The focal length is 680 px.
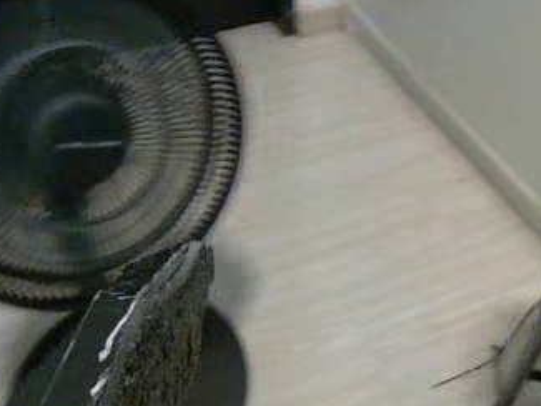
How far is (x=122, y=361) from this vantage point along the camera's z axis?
7.8 cm

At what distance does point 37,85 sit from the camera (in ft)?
1.96

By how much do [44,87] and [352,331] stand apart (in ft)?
1.96

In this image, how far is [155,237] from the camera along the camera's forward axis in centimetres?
69.7

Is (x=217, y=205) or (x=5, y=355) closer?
(x=217, y=205)

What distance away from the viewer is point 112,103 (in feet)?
2.09

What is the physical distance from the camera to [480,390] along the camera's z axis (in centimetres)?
92.7

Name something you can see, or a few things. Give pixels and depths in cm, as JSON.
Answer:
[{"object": "fan", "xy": [64, 132], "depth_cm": 62.0}]

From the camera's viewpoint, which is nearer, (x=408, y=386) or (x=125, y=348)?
(x=125, y=348)

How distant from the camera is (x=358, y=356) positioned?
979mm

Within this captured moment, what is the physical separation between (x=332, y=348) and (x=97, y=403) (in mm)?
943

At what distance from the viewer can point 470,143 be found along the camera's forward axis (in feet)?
3.90

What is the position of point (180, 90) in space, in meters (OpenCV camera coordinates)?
(-0.089, -0.112, 0.666)

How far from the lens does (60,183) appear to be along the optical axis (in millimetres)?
639

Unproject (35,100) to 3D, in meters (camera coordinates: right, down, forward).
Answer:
(-0.209, -0.092, 0.601)

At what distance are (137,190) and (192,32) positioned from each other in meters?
0.17

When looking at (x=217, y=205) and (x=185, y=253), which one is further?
(x=217, y=205)

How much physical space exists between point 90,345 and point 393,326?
0.97m
